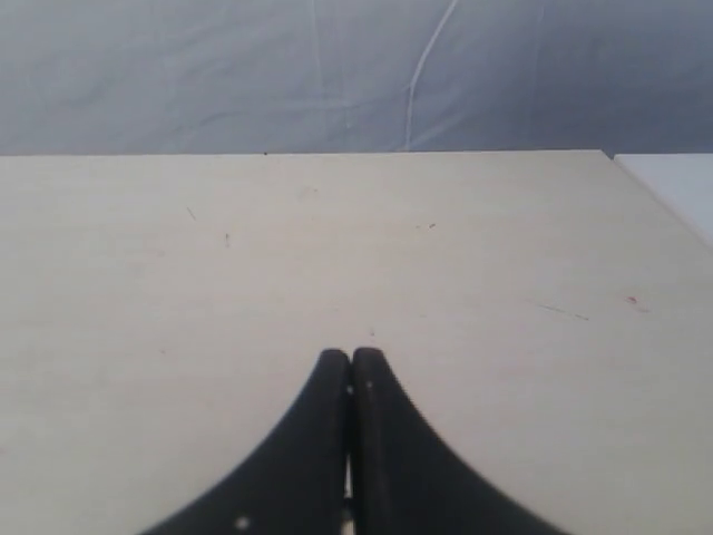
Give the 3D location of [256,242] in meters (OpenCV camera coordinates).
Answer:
(-0.090, -0.003, 0.504)

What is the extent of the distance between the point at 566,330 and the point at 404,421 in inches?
14.09

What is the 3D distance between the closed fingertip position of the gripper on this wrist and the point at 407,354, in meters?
0.272

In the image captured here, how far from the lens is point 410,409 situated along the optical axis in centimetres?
8.9

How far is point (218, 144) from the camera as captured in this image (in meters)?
0.812

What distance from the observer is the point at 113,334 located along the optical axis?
1.314 feet

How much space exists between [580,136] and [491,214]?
0.352 meters

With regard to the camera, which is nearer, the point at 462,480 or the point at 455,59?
the point at 462,480

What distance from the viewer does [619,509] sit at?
0.293m

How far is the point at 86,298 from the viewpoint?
1.428 feet

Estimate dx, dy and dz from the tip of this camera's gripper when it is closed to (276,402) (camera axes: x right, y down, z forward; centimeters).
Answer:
(-4.9, 6.8, 22.9)

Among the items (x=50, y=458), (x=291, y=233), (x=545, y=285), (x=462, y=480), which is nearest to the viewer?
(x=462, y=480)

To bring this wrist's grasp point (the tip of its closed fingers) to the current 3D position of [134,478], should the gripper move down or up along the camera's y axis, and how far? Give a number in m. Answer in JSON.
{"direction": "down", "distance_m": 0.096}

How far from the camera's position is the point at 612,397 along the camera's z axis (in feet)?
1.172

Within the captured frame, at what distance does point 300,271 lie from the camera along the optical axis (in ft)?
1.532

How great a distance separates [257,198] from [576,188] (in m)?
0.343

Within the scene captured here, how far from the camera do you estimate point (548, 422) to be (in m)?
0.339

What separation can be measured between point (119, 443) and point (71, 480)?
30mm

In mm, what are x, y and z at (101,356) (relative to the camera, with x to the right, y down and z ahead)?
(-175, 76, 383)

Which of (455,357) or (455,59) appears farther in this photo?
(455,59)

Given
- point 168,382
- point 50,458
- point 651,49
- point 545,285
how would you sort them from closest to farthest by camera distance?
point 50,458, point 168,382, point 545,285, point 651,49

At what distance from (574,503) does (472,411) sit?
7.4 cm

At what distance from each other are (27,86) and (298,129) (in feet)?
1.217

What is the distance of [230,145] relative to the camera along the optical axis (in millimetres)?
813

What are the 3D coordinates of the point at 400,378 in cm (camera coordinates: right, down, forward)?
(3.0, 8.9, 36.8)

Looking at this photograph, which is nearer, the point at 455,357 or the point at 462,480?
the point at 462,480

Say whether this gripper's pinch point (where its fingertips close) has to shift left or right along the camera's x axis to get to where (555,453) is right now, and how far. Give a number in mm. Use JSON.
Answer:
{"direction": "right", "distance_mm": 117}
